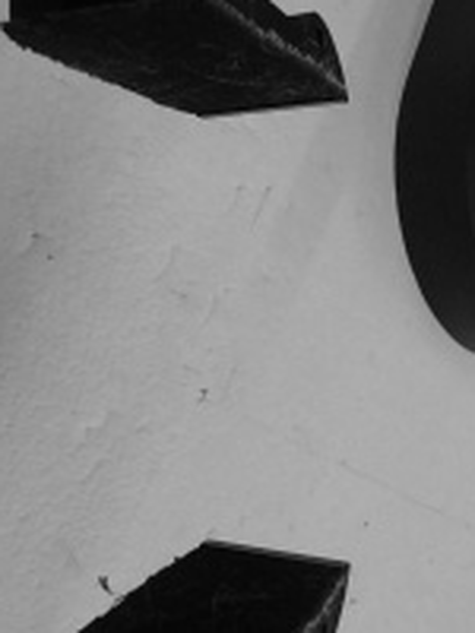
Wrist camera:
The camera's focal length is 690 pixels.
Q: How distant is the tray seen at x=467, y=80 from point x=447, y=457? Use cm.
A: about 14.5 centimetres
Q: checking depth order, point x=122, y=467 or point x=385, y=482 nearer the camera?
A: point x=122, y=467
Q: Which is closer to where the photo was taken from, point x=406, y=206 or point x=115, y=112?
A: point x=115, y=112
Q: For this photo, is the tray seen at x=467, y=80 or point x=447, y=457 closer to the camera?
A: the tray seen at x=467, y=80
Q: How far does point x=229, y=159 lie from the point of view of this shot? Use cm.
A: about 19.6 centimetres
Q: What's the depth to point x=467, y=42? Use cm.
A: about 23.4 centimetres
